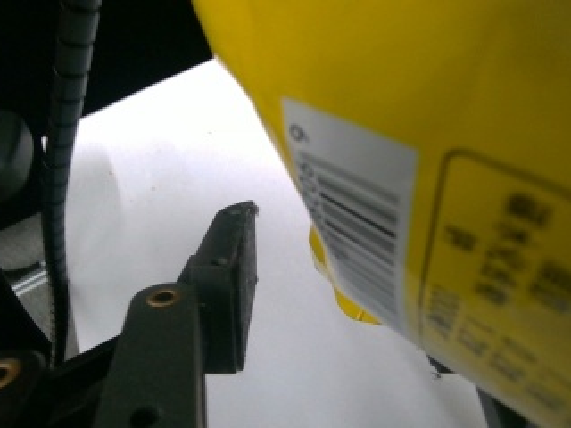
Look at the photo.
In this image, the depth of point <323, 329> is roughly 7 inches.
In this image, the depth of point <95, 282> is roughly 9 inches.
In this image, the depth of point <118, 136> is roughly 13 inches.
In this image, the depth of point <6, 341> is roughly 13 inches.
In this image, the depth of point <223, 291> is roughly 3 inches.
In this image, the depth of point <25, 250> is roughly 46 inches.
